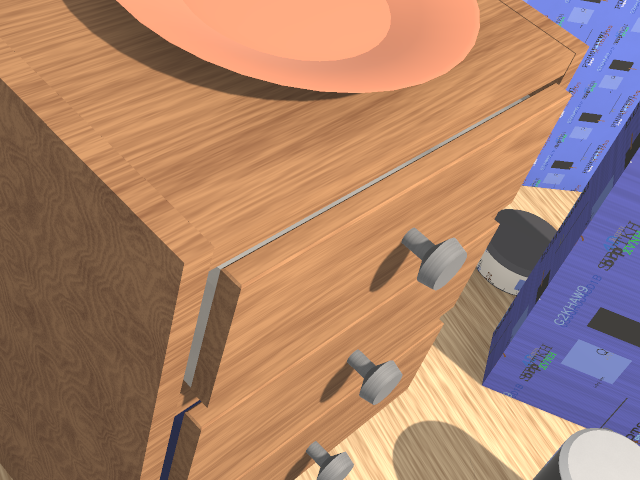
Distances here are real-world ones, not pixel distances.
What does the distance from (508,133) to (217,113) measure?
0.156 m

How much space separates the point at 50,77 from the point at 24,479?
30.6cm

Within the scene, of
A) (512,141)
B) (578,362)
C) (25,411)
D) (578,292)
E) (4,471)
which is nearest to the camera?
(512,141)

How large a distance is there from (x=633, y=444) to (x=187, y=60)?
391 millimetres

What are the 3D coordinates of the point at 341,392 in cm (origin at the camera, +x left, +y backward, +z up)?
(-1.4, -57.3, -9.7)

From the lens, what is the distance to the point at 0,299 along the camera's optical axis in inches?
18.32

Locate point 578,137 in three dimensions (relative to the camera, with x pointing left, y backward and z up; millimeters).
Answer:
(-254, -884, 101)

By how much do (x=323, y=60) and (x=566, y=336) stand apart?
0.349m

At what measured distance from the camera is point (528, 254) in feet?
2.642

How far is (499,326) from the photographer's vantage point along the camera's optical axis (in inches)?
29.95

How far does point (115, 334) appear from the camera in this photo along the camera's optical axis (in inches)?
15.12

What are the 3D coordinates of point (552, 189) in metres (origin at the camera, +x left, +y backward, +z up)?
(-0.242, -0.936, 0.053)

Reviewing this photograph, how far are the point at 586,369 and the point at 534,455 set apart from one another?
0.261 feet

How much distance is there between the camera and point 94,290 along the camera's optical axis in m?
0.381

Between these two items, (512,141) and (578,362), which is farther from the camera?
(578,362)

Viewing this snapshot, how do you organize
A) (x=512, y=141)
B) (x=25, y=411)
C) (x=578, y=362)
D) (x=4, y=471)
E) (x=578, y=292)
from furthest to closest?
(x=578, y=362) > (x=578, y=292) > (x=4, y=471) > (x=25, y=411) > (x=512, y=141)

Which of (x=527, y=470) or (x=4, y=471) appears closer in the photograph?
(x=4, y=471)

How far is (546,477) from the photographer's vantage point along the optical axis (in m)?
0.585

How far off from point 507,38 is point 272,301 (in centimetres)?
20.9

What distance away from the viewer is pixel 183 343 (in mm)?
364

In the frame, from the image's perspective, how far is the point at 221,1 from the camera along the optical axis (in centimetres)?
43.0

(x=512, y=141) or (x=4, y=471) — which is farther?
(x=4, y=471)

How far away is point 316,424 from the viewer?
22.10 inches
